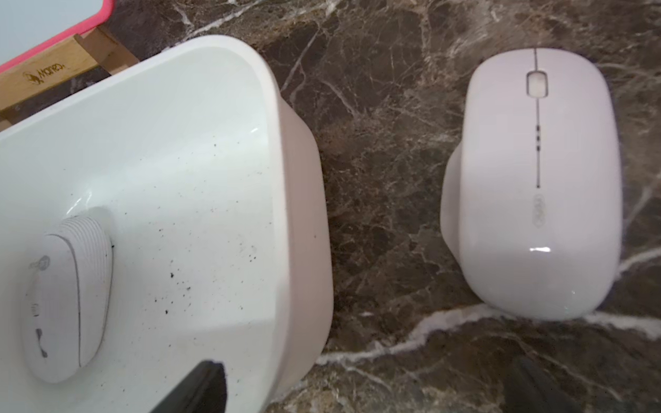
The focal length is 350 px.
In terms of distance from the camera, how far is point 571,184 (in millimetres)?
122

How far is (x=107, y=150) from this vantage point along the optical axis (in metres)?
0.259

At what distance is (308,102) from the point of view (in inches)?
8.61

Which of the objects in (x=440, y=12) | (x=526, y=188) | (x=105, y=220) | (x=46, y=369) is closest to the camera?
(x=526, y=188)

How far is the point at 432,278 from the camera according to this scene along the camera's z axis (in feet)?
0.552

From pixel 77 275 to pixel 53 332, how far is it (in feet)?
0.116

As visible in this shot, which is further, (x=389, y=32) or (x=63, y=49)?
(x=63, y=49)

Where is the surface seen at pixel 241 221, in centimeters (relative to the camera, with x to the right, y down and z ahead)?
(-5.3, 0.7, 22.0)

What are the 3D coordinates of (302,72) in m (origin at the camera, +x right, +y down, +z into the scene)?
(-0.017, -0.081, 0.225)

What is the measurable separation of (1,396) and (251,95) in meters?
0.226

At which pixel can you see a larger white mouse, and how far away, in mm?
[535, 185], 126 mm

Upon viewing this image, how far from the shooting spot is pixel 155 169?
0.861ft

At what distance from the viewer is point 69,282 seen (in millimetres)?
240

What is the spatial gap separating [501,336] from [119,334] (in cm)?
22.9

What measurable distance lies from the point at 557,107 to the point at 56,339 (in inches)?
11.97

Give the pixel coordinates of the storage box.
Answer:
[300,191]

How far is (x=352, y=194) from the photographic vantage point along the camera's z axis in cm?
19.4

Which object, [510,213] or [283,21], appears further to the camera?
[283,21]

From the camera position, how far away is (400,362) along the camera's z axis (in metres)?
0.168
